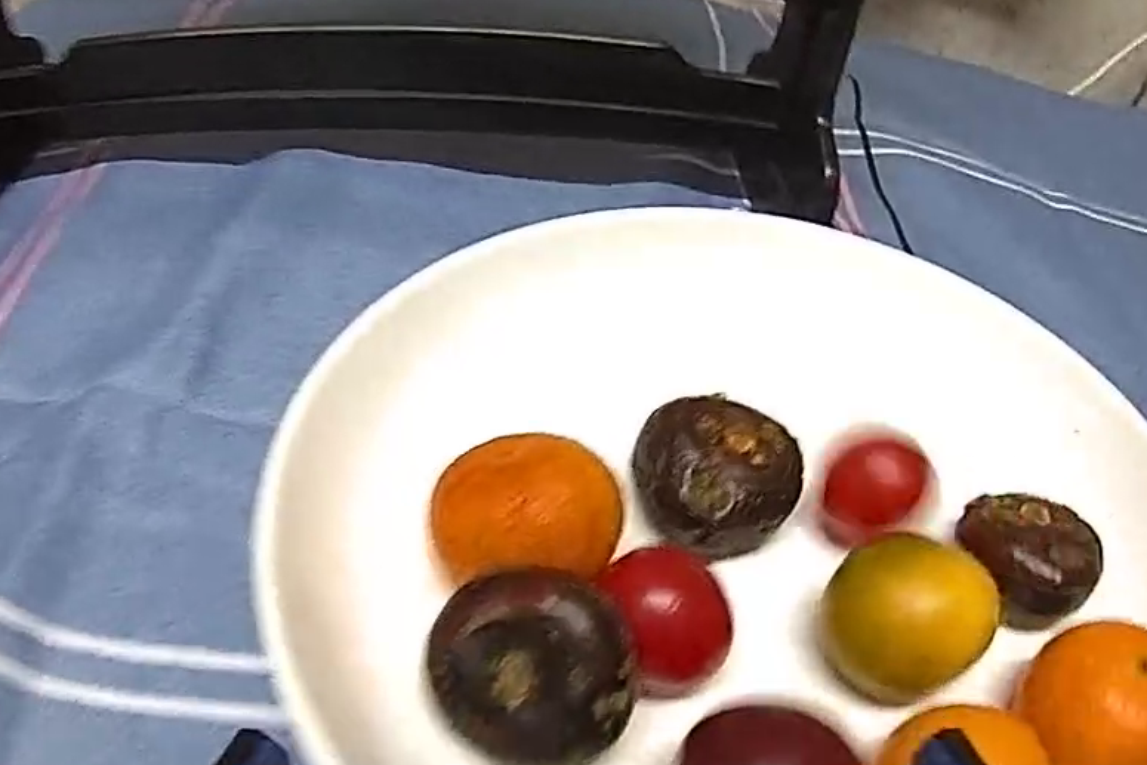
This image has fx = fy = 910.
- Should the yellow-green citrus go left or right if it is to be horizontally centred in this photo?
- Left.
- With an aperture of 3 cm, is the gripper too narrow for the yellow-green citrus?
- Yes.
- Going by the photo, to move the white plate near <554, 304> to where the yellow-green citrus is, would you go right or left?
- Right.
- Reply with right or left: which side of the yellow-green citrus is the dark wooden stand near <376, 82> on in the image?
- Left.
- Looking at the frame, which way is the dark wooden stand near <376, 82> from the yellow-green citrus, up or down?
- Up.
- The dark wooden stand near <376, 82> stays put; to reach it, must the yellow-green citrus move farther from the camera or closer to it?
- Farther.
- Tell me if the white plate near <554, 304> is up or down from the dark wooden stand near <376, 82> in this photo.
- Down.
